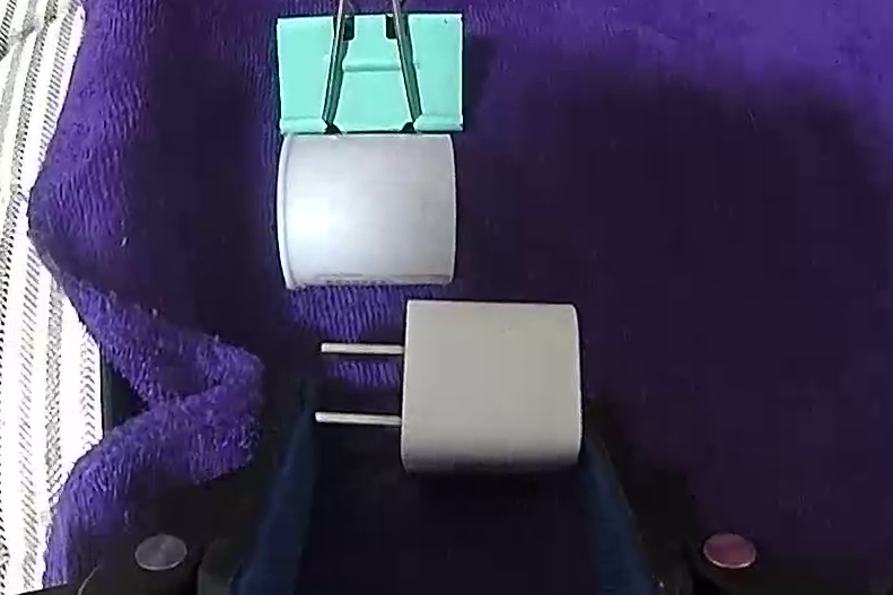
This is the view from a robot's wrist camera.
Question: depth of the white roll seen at (368, 213)
A: 119 mm
B: 58 mm
C: 28 mm
D: 14 mm
Answer: A

Question: depth of the teal binder clip seen at (371, 69)
A: 246 mm
B: 148 mm
Answer: B

Question: depth of the white plug adapter seen at (492, 403)
A: 105 mm
B: 215 mm
Answer: A

Question: depth of the purple towel seen at (738, 182)
A: 155 mm
B: 70 mm
C: 104 mm
Answer: A

Question: Give me the width of the white roll seen at (368, 213), please.
A: 20 mm
B: 31 mm
C: 48 mm
D: 13 mm
Answer: B

Question: I need the actual distance from the teal binder clip seen at (371, 69) to the purple towel seen at (738, 182), not the on-screen one.
A: 21 mm
B: 187 mm
C: 90 mm
D: 43 mm
Answer: C

